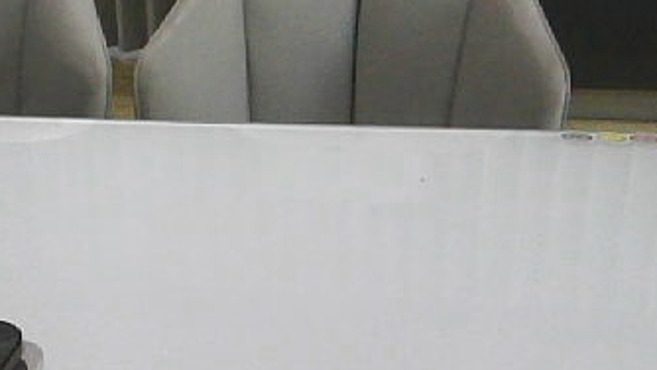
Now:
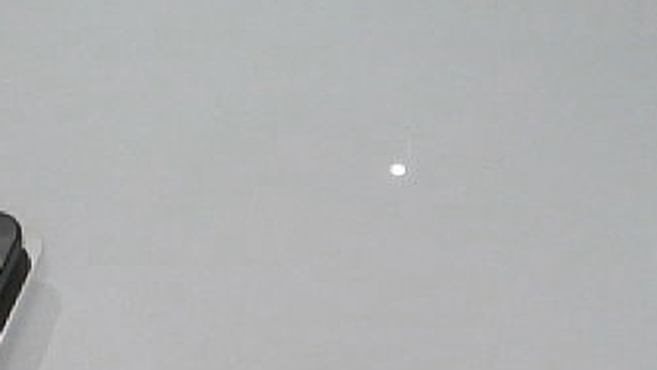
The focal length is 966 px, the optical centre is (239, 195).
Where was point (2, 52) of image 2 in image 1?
[21, 210]
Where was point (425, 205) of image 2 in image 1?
[432, 351]
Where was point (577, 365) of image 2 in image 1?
out of view
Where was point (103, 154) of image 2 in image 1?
[110, 296]
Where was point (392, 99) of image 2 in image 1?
[398, 262]
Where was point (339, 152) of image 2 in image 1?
[345, 303]
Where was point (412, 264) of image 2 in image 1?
out of view
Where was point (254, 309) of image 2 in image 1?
out of view
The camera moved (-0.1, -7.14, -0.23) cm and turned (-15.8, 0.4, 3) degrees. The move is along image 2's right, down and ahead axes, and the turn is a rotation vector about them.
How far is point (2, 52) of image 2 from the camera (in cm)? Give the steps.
Same point in image 1: (21, 210)
Lens distortion: small
Without the rotation = (21, 210) rotated by (15.8, -0.4, -3) degrees = (0, -50)
Shift in y = -50 - 52 = -102 px
Pixels from centre = -50 - 195 = -245 px
Depth = (focal length × move down - pixels from centre × move ahead) / shift = (966 × (-7.14) - (-245) × (-0.23)) / (-102) = (-6897.24 - 56.35) / (-102) = -6953.59 / (-102) = 68.2 cm
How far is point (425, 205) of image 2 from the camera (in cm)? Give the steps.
Same point in image 1: (432, 351)
Lens distortion: small
Without the rotation = (432, 351) rotated by (15.8, -0.4, -3) degrees = (425, 73)
Shift in y = 73 - 205 = -132 px
Pixels from centre = 73 - 195 = -122 px
Depth = (focal length × move down - pixels from centre × move ahead) / shift = (966 × (-7.14) - (-122) × (-0.23)) / (-132) = (-6897.24 - 28.06) / (-132) = -6925.3 / (-132) = 52.5 cm
